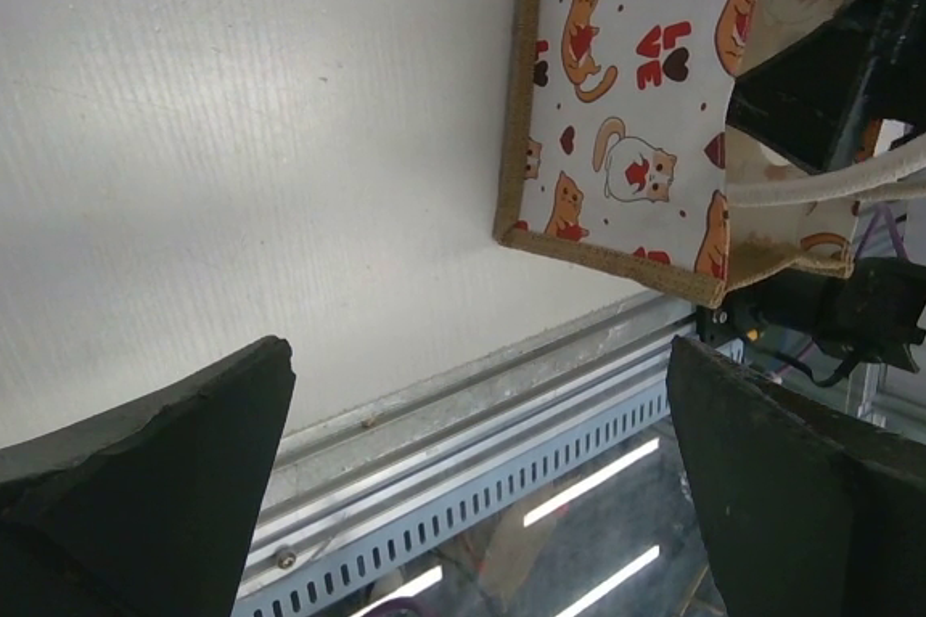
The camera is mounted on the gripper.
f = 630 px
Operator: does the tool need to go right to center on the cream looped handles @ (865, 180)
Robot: Yes
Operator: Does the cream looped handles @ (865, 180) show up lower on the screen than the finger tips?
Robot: No.
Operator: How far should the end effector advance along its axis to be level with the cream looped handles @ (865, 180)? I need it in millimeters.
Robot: Looks like 80 mm.
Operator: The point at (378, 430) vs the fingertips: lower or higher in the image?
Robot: The point at (378, 430) is lower in the image.
